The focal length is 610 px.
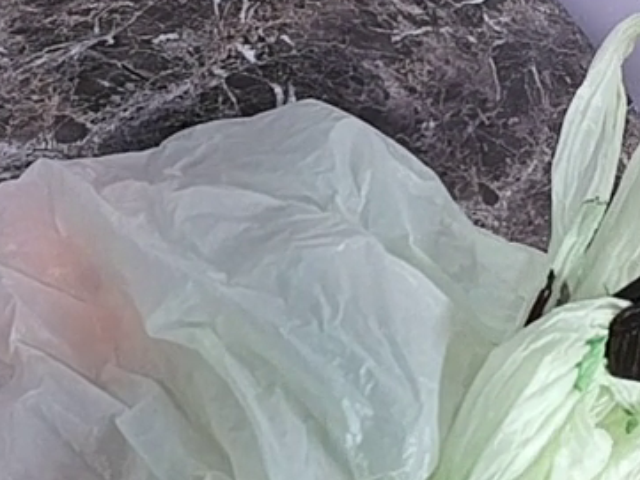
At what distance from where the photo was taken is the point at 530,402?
11.5cm

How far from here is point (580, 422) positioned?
0.404 feet

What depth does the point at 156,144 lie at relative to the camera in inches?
10.89

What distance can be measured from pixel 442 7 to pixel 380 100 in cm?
13.4

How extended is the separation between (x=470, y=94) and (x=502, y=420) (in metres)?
0.329

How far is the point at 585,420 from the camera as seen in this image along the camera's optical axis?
0.125 m

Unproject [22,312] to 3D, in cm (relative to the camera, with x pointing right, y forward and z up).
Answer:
(-8.2, 15.3, -2.0)

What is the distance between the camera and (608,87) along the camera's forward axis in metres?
0.151

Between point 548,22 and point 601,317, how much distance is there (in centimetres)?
47.8

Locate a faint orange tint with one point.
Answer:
[64,264]

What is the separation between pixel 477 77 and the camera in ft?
1.380

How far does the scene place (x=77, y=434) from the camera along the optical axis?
0.136 m

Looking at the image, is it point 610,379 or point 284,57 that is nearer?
point 610,379

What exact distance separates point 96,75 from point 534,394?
247 millimetres

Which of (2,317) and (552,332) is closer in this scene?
(552,332)

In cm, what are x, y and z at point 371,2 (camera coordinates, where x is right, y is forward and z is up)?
(3.8, 39.8, 16.3)

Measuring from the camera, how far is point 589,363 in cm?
12.0
